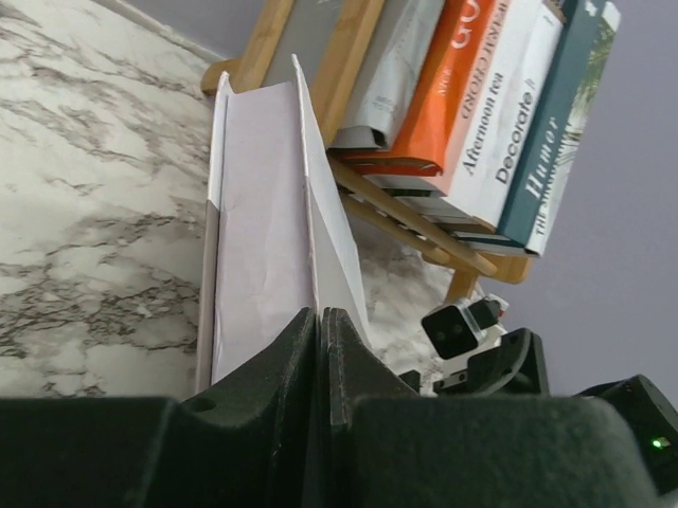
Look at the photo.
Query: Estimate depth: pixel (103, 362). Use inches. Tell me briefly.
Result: Approximately 9.0 inches.
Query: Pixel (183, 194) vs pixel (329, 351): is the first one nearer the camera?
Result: no
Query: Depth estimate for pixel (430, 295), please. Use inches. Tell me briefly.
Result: Depth: 23.9 inches.
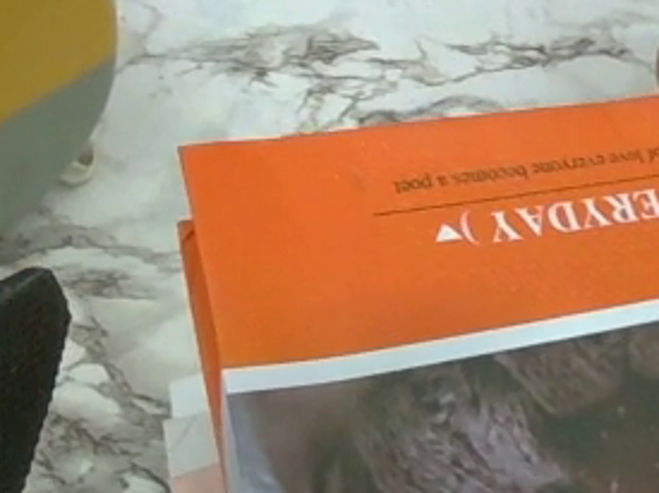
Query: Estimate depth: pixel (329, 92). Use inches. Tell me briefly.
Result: Approximately 22.3 inches.
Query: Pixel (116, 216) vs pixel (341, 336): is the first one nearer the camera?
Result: no
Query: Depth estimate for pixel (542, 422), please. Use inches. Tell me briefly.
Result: Depth: 8.0 inches.
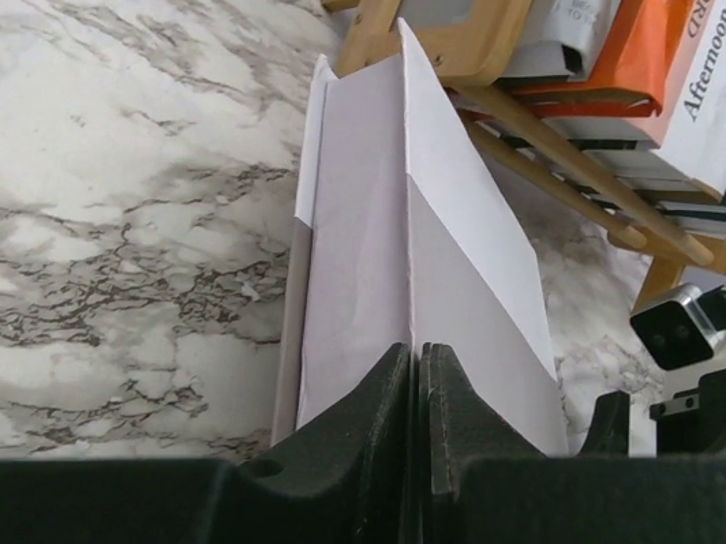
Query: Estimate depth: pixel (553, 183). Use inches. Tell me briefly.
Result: Approximately 18.0 inches.
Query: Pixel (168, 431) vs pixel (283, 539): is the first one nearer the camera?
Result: no
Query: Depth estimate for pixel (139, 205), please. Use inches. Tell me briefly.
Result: Depth: 9.8 inches.
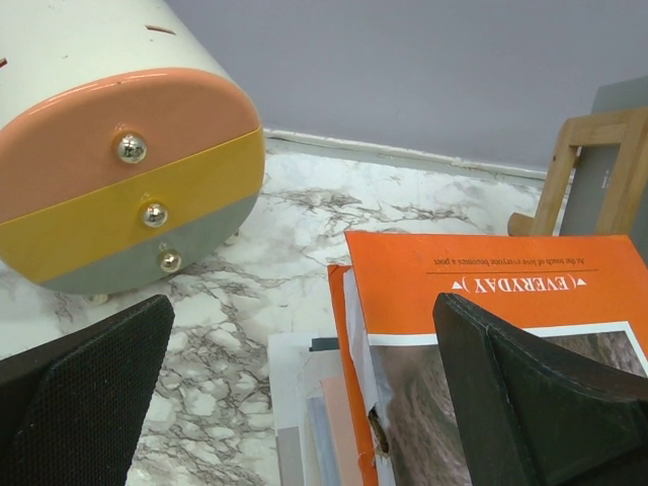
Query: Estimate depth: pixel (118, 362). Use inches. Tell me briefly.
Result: Approximately 4.3 inches.
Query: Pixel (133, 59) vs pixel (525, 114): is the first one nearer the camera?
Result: yes
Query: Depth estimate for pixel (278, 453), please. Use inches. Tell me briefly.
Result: Depth: 15.5 inches.
